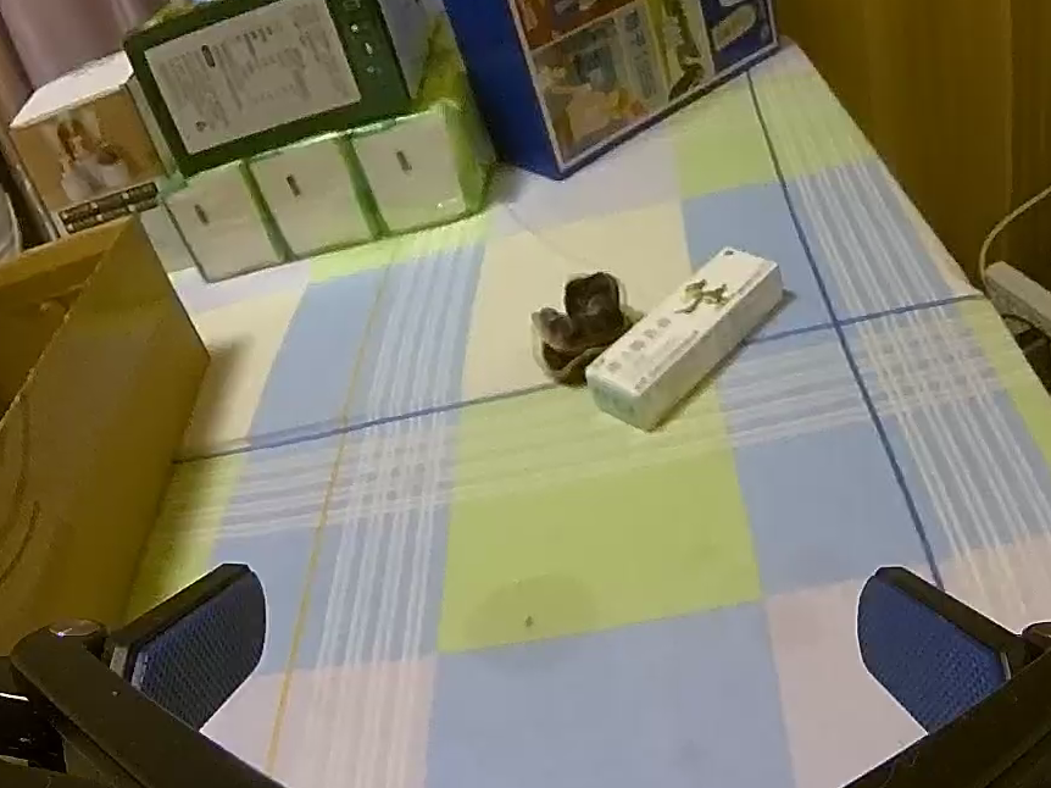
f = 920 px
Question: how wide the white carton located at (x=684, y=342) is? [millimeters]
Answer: 47 mm

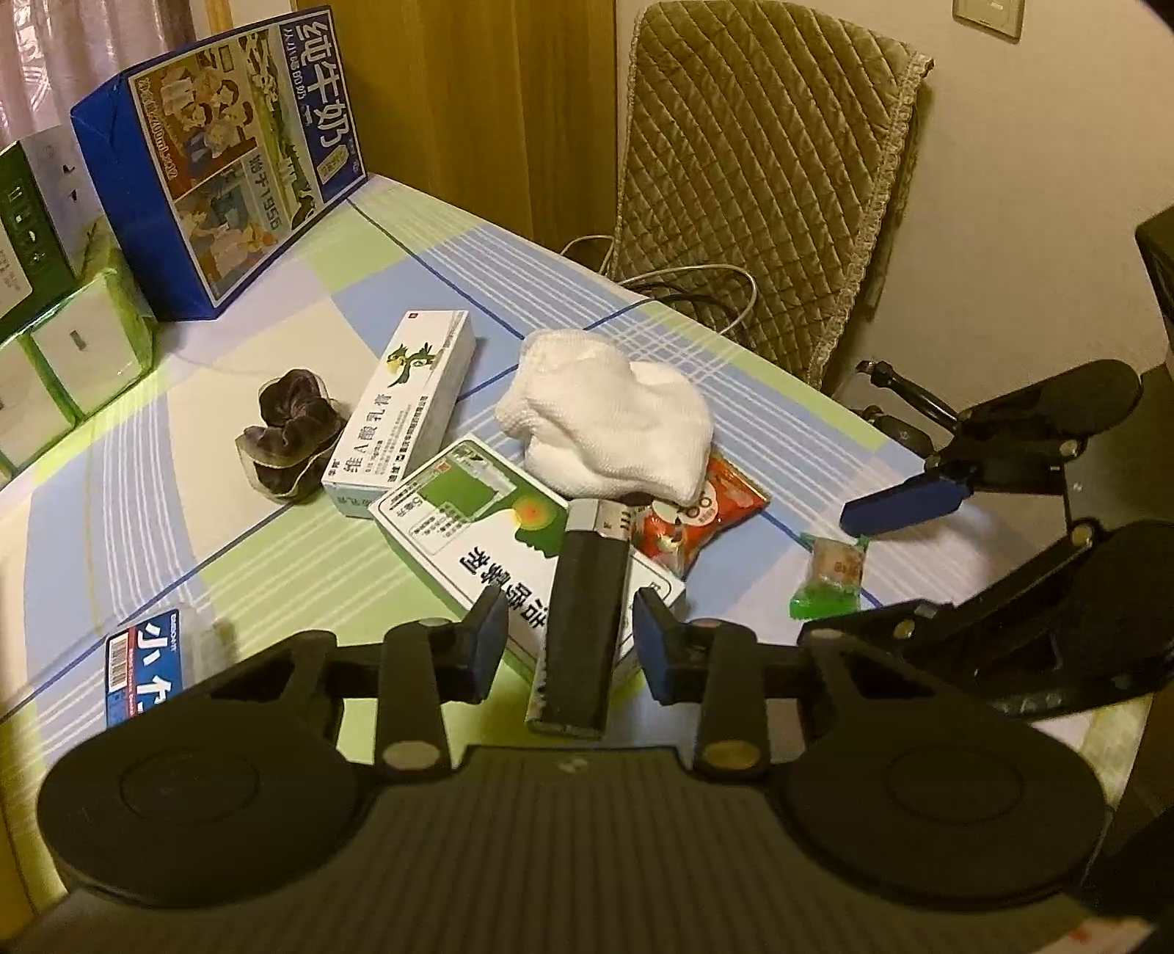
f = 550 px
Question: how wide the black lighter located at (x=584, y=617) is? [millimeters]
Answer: 22 mm

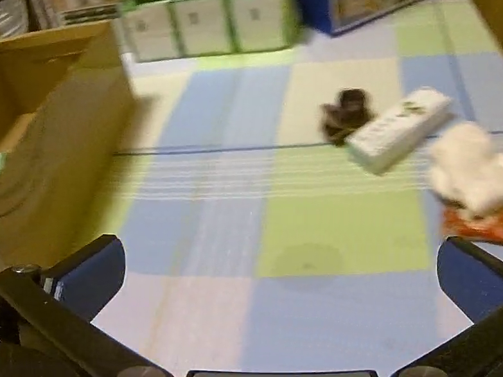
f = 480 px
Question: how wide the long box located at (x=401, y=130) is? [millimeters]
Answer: 51 mm

